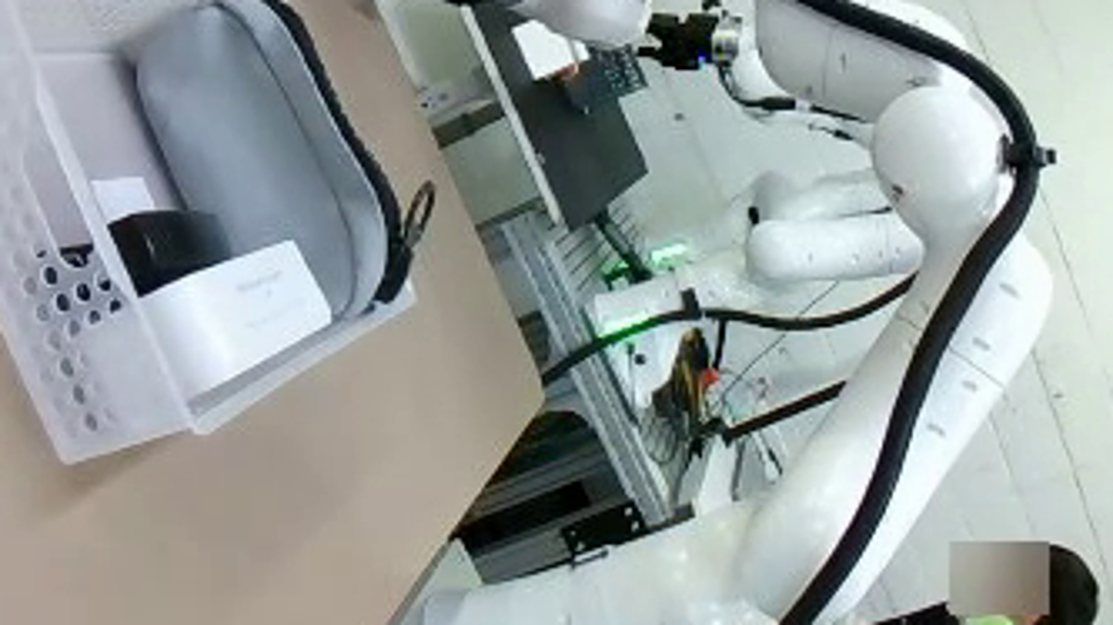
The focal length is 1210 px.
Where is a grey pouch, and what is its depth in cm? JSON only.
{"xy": [262, 148], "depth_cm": 64.1}
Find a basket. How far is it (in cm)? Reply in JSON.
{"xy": [18, 75], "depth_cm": 44.0}
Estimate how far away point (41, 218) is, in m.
0.449
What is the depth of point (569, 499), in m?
2.390
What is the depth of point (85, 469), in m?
0.492
